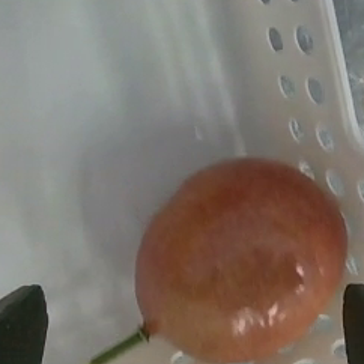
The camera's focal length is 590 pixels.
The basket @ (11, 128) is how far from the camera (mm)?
177 millimetres
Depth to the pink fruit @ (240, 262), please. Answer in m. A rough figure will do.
0.16 metres
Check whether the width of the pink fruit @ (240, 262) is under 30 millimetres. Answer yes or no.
No
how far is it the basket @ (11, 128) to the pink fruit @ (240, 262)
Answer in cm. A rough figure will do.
8 centimetres
